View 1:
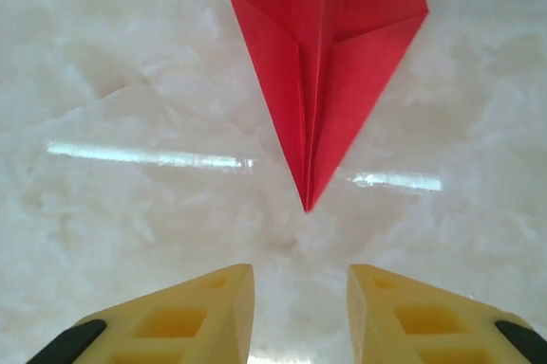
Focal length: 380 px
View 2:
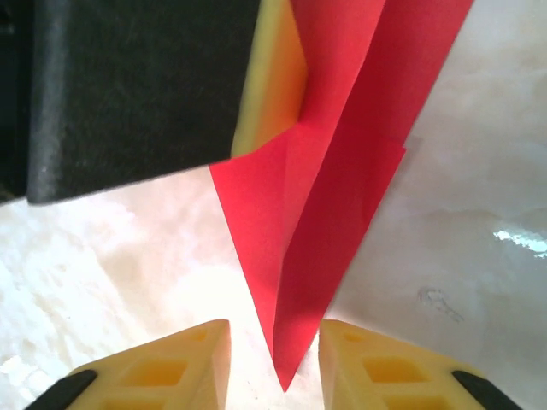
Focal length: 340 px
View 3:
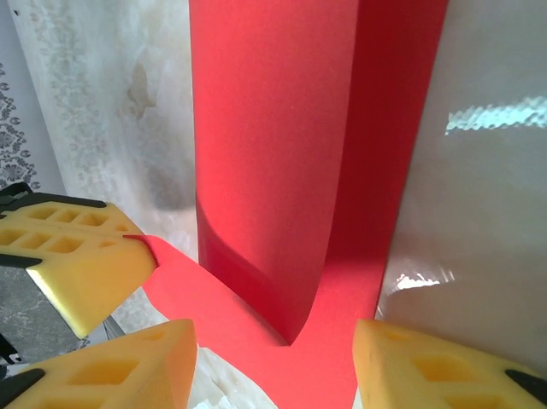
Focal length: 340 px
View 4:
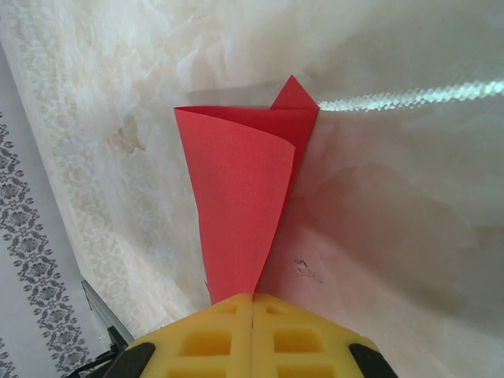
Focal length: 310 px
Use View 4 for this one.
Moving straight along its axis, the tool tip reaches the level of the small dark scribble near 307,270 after 27 mm.
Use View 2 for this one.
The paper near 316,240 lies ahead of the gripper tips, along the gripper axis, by 29 mm.
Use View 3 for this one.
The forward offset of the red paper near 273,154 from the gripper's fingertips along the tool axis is 30 mm.
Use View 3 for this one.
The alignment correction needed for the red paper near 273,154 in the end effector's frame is 0 mm left and 43 mm up.
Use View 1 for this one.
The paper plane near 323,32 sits 139 mm from the gripper's fingertips.
